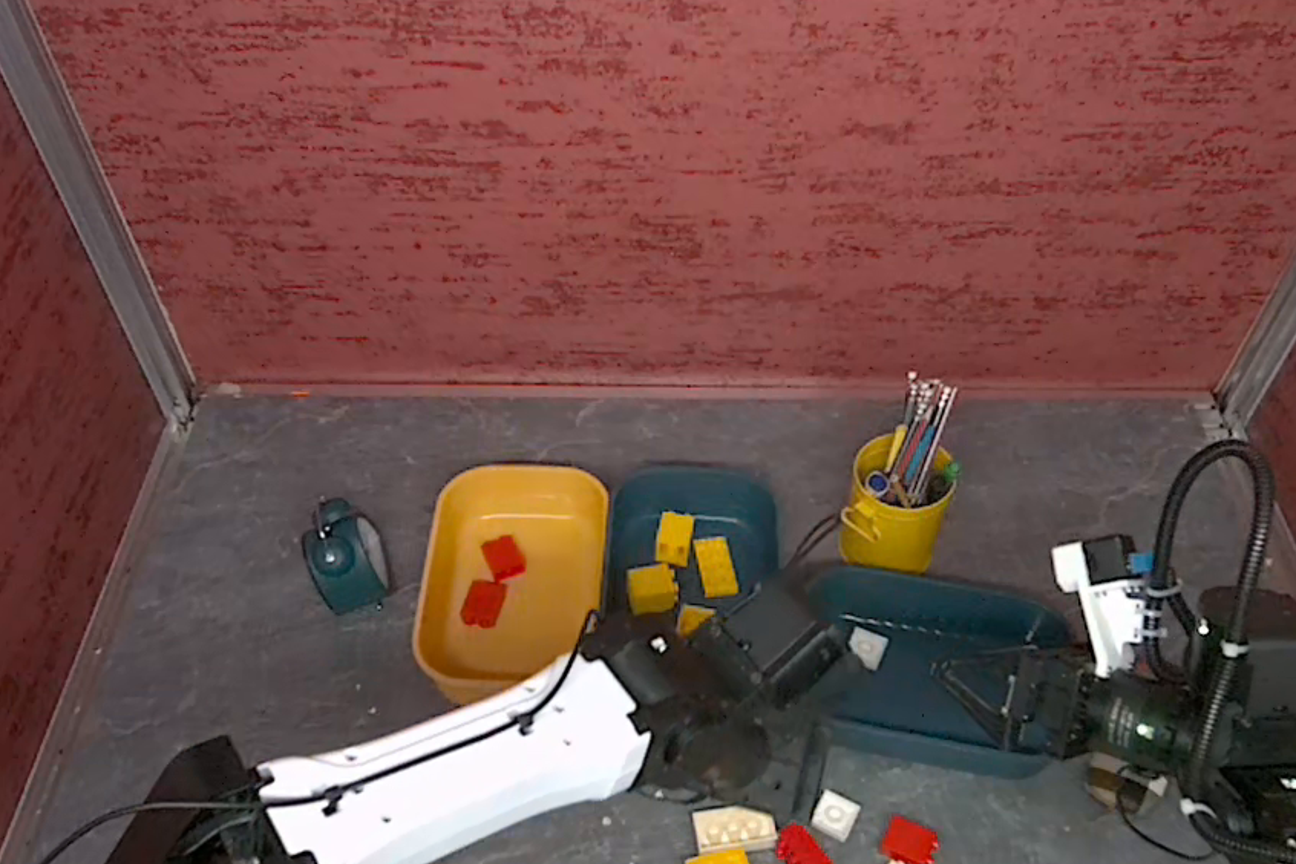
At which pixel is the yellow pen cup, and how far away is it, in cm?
(893, 520), 101.9 cm
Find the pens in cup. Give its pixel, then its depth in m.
(930, 406), 1.010 m
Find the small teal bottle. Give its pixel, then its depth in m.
(348, 550), 1.006 m
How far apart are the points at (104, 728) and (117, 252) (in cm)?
47.0
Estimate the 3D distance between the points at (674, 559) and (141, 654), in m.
0.51
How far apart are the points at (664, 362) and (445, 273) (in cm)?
26.3
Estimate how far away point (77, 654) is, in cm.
108.4
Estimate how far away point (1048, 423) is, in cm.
124.0
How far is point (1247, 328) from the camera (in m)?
1.22
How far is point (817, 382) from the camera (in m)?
1.28
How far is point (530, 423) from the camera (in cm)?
123.4
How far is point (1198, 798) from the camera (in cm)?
61.7
